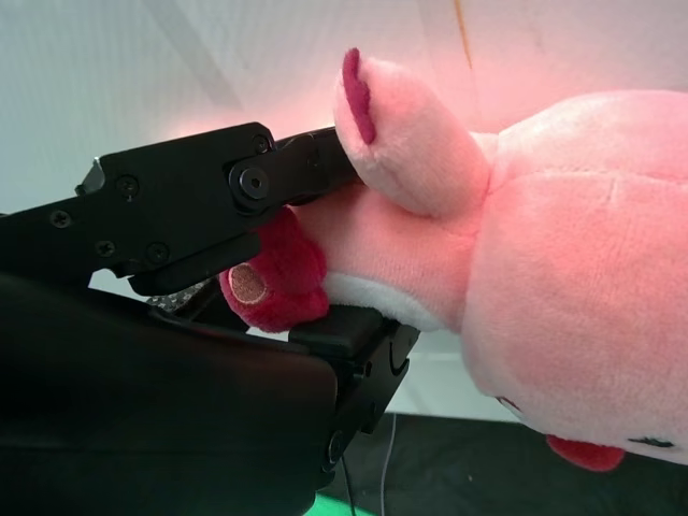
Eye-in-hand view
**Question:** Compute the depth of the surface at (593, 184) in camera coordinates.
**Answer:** Approximately 0.082 m

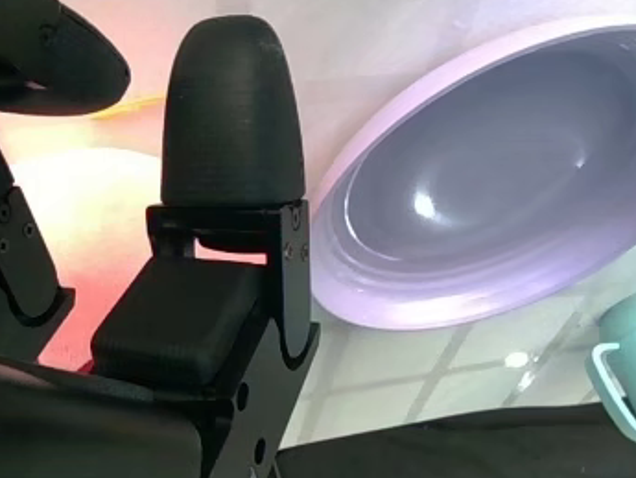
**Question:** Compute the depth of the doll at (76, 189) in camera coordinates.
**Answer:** Approximately 0.278 m

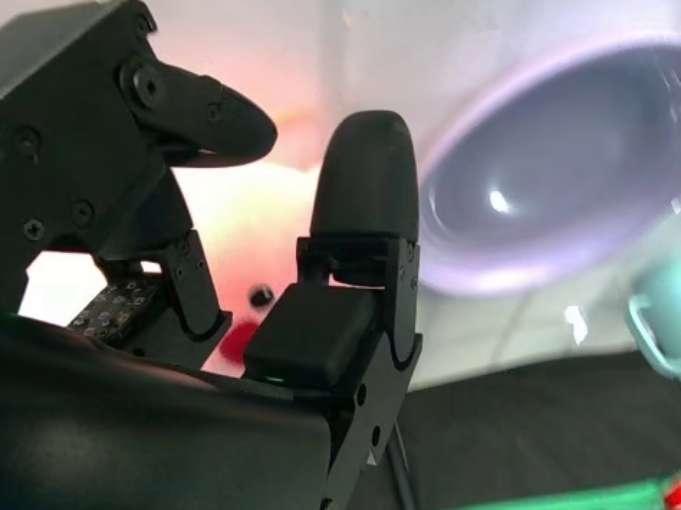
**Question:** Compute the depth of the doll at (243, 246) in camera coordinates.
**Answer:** Approximately 0.327 m

